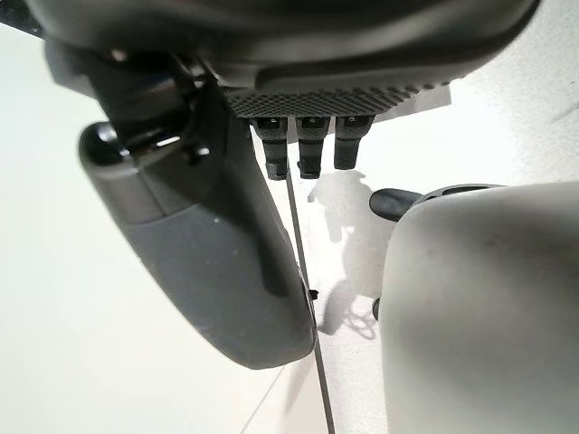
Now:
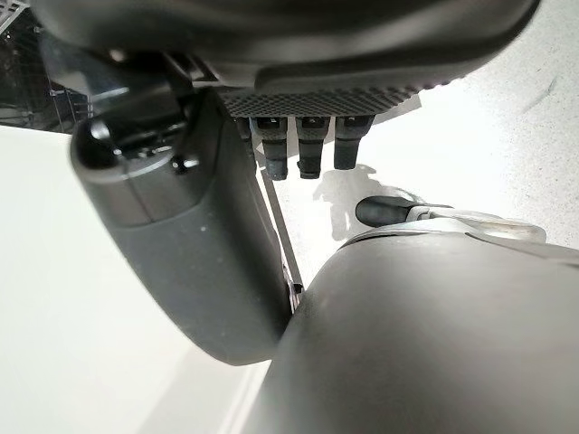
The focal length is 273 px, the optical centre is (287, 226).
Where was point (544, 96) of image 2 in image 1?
[573, 108]
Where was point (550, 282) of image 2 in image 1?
out of view
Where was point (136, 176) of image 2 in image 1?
moved
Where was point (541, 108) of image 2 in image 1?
[569, 120]
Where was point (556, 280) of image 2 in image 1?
out of view
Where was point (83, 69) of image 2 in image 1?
on the gripper
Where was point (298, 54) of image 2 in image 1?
on the gripper
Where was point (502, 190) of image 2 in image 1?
hidden
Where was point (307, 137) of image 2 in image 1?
on the gripper
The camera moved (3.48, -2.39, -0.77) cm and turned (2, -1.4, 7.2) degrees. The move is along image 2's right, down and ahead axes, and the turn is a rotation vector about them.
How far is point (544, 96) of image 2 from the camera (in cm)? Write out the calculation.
Match in image 1: (573, 108)
Lens distortion: too large to triangulate
Depth ≈ 47.9 cm
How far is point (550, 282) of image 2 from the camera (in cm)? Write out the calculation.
Match in image 1: out of view, so can't triangulate
Depth ≈ 7.9 cm
